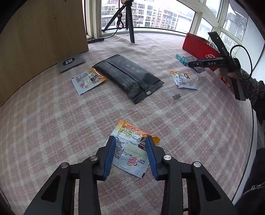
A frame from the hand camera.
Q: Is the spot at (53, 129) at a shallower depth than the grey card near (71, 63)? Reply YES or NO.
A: YES
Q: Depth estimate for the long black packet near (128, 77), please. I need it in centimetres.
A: 17.7 centimetres
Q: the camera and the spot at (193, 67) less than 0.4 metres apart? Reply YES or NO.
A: YES
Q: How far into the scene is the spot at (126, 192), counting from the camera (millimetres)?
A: 93 millimetres
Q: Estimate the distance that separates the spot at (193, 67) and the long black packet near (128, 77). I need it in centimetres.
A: 23.4 centimetres
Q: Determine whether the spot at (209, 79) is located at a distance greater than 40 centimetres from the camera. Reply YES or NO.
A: NO
